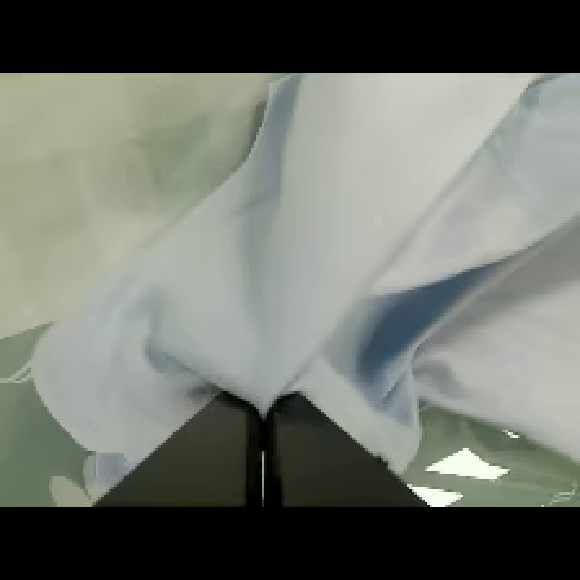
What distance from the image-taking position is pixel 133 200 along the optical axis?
1.070 feet

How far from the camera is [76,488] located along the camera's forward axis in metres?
0.313

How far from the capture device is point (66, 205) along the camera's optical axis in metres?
0.312

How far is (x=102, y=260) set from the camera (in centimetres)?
32.0

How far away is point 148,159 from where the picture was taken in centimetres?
32.9

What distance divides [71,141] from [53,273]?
0.067 m

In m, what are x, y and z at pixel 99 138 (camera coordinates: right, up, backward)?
(-0.088, 0.083, -0.319)

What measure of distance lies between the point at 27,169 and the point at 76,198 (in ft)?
0.086

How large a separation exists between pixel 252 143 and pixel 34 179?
120 mm

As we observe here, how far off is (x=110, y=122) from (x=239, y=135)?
0.072 m

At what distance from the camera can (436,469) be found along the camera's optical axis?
1.329ft

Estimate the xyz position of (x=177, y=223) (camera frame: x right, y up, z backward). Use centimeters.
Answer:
(-5.0, 4.1, -33.6)

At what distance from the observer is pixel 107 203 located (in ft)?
1.052

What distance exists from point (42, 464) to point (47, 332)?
6.5 cm

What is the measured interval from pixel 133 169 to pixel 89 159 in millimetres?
23

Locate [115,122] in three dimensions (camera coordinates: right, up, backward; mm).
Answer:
(-80, 92, -322)

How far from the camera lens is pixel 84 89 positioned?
1.035 feet

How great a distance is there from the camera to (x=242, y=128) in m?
0.351
